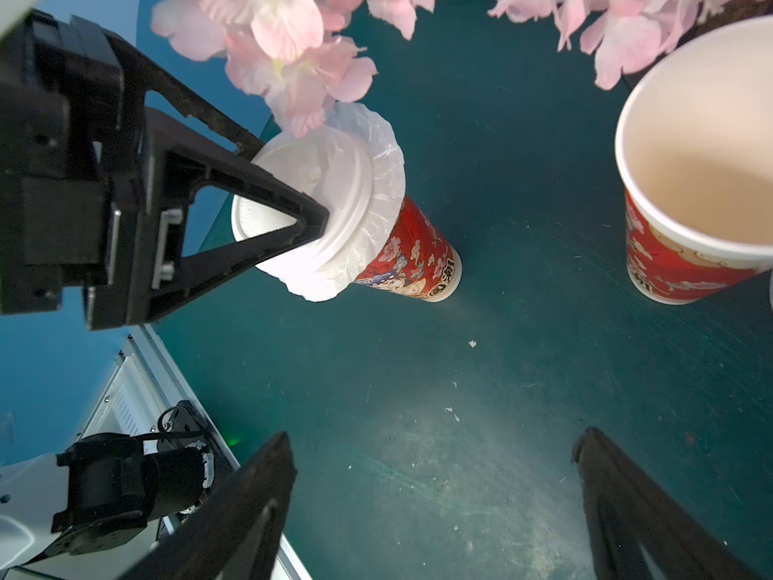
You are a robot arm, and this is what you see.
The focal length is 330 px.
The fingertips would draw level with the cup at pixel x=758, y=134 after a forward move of 9 cm.
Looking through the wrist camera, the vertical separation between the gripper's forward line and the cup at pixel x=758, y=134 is 7 cm up.
